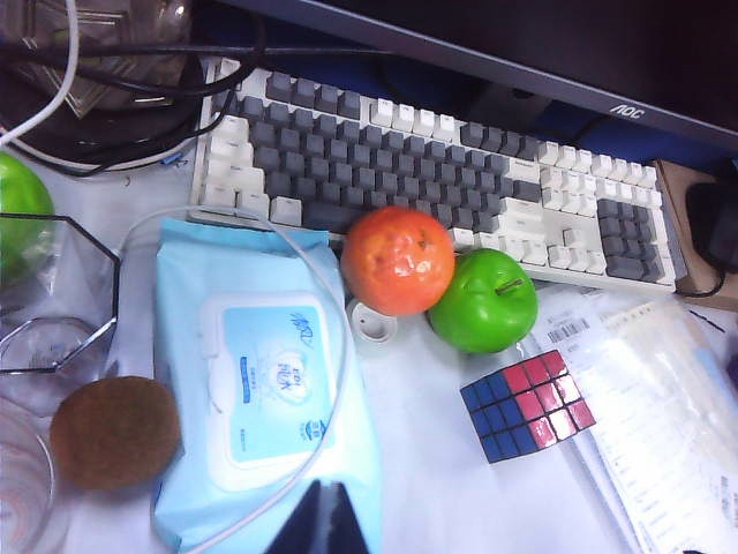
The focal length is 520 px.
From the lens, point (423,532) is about thirty-five centimetres away.
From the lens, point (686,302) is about fifty-four centimetres away.
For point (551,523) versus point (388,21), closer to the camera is point (388,21).
